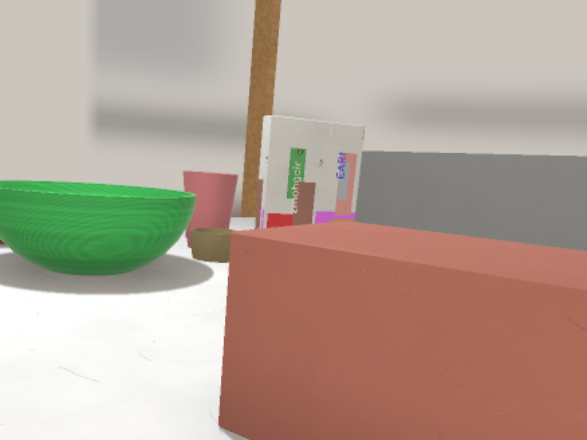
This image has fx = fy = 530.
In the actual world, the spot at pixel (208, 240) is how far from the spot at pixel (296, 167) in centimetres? 13
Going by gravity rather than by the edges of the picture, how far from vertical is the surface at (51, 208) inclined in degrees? 8
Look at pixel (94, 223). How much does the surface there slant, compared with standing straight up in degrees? 19
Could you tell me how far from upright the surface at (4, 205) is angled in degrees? 10
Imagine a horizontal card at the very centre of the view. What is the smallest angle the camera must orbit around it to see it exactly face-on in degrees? 85
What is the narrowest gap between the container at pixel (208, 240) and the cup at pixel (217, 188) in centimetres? 2
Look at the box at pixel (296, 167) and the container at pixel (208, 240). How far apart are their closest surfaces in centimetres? 2
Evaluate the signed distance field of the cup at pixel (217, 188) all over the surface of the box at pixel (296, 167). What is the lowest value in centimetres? 4
